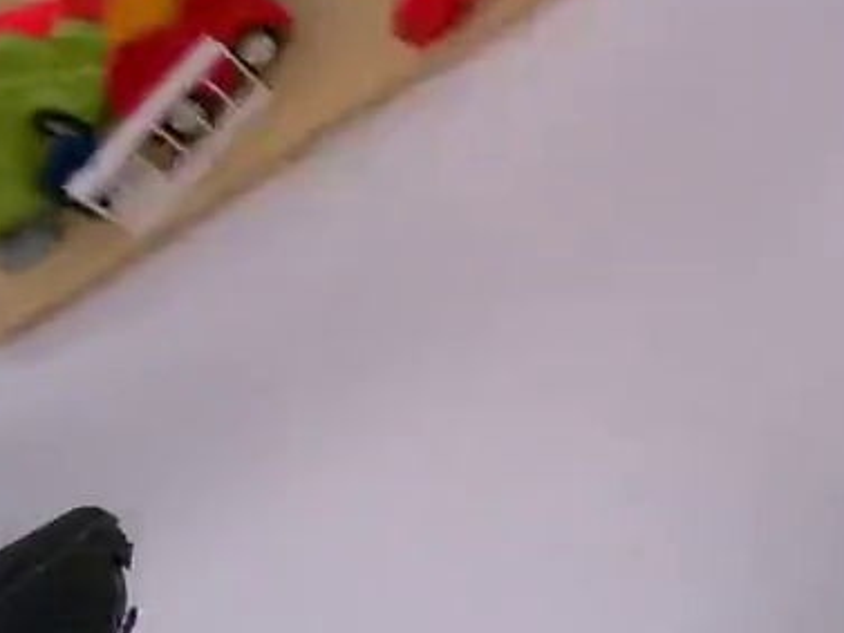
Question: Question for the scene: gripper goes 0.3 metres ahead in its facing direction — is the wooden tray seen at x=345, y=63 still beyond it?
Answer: Yes

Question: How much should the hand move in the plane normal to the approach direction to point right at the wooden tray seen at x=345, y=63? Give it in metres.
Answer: 0.099 metres to the left; 0.042 metres down

